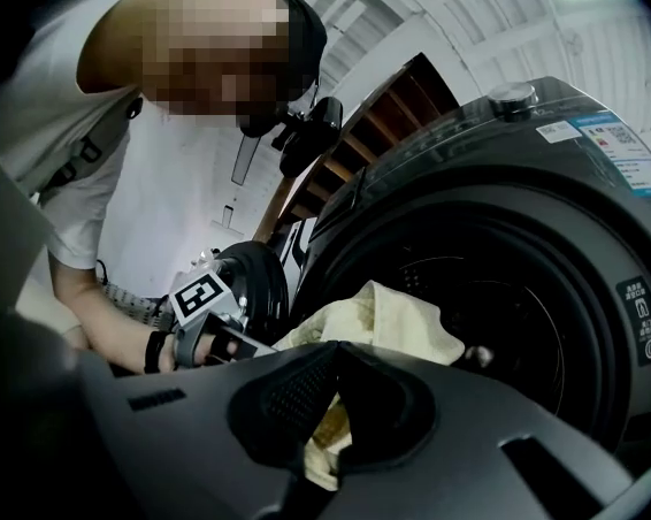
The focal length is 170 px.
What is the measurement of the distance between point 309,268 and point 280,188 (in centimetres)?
199.0

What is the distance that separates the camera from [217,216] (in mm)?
4274

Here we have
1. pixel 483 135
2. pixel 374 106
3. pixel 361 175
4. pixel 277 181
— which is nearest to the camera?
pixel 483 135

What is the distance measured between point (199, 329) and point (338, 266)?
0.22 meters

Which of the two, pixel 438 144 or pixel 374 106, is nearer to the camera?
pixel 438 144

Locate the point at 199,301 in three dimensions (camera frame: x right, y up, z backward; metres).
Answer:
(-0.137, -0.045, -0.167)

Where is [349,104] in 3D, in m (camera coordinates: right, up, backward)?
(0.193, 1.487, -1.317)

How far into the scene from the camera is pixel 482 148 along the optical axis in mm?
121

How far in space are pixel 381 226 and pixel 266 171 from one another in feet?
10.35

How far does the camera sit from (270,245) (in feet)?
3.56

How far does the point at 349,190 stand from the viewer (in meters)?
0.36

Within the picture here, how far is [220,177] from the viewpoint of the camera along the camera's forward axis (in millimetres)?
3019

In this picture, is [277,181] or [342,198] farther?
[277,181]

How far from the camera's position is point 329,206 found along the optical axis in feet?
1.43

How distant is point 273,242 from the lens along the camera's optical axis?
1078 millimetres

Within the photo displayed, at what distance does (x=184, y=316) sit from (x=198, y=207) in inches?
154.39

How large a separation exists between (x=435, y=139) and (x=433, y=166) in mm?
65

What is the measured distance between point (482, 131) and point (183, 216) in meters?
3.57

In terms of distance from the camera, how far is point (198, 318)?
0.15 metres

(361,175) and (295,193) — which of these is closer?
(361,175)

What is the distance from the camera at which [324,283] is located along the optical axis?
0.32 metres

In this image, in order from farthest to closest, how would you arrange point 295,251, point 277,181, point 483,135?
1. point 277,181
2. point 295,251
3. point 483,135

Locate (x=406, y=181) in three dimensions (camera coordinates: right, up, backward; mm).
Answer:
(108, 107, -207)
